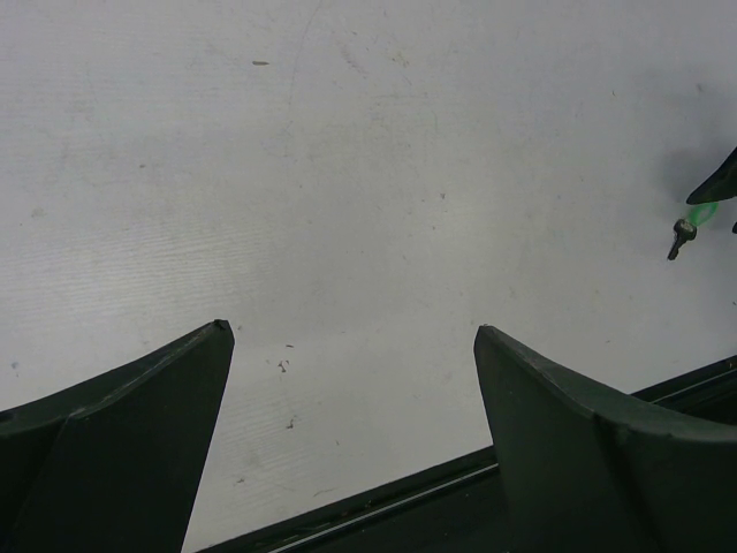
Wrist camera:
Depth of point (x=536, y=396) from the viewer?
~9.6cm
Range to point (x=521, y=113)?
~43.5cm
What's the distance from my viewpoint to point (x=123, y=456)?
~8.6cm
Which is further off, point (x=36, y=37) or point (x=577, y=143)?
point (x=577, y=143)
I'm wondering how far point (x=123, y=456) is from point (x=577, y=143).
~48.6cm
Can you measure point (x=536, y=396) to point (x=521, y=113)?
~40.4cm
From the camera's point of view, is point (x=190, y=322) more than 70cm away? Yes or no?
no
